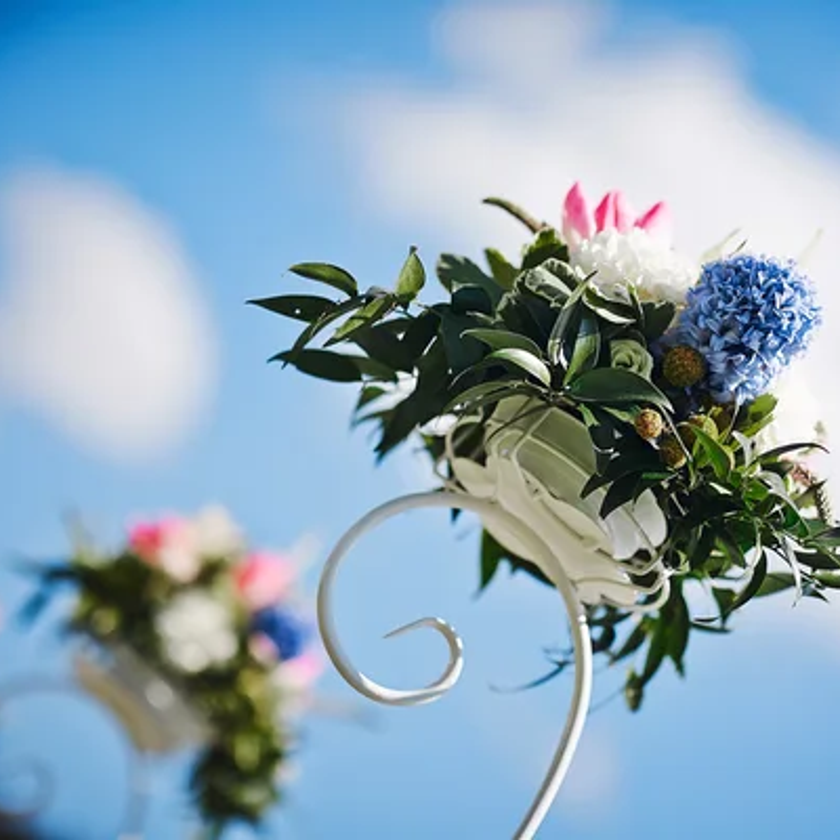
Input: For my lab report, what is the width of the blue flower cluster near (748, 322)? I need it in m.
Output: approximately 0.085 m
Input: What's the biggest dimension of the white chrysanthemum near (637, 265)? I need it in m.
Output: approximately 0.073 m
